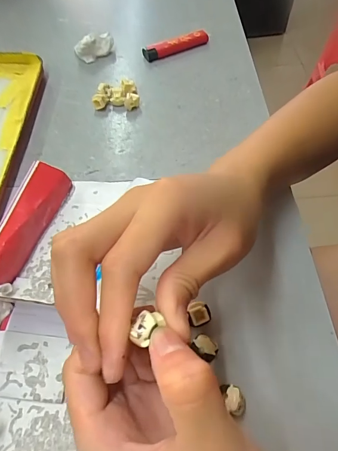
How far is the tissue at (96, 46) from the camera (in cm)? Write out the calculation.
Opposite edges: (75, 54), (112, 37)
Real span ≈ 4.7 cm
Span in pixels = √((112 − 75)² + (54 − 37)²) = 41 px
Focal length ≈ 340 px
Depth = focal length × real span / span in pixels = 340 × 4.7 / 41 = 39.0 cm
